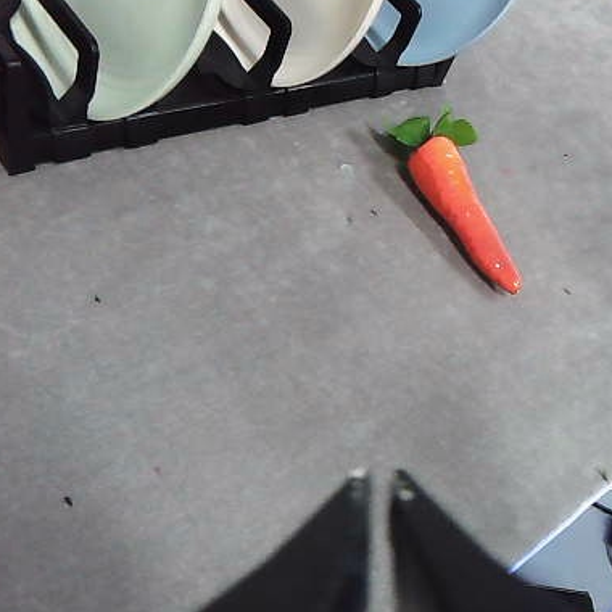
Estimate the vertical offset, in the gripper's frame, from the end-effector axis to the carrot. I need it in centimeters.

About 0.5cm up.

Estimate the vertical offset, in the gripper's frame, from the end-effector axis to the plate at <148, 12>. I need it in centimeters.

About 10.7cm up.

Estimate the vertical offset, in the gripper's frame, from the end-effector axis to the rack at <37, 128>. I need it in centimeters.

About 4.1cm up.

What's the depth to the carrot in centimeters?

It's about 54.9cm away.

